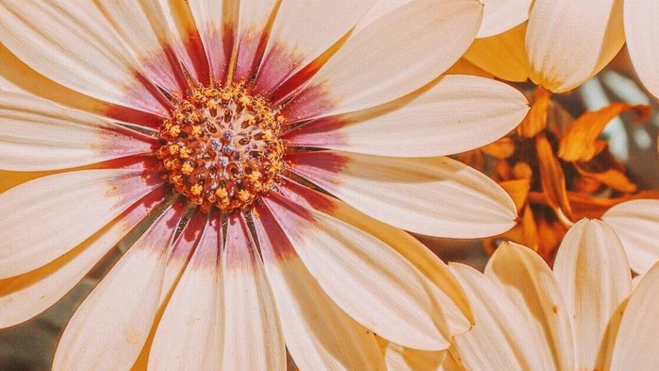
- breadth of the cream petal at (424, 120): 0.7 cm
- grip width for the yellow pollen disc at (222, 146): 1.4 cm
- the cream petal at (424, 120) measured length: 2.5 cm
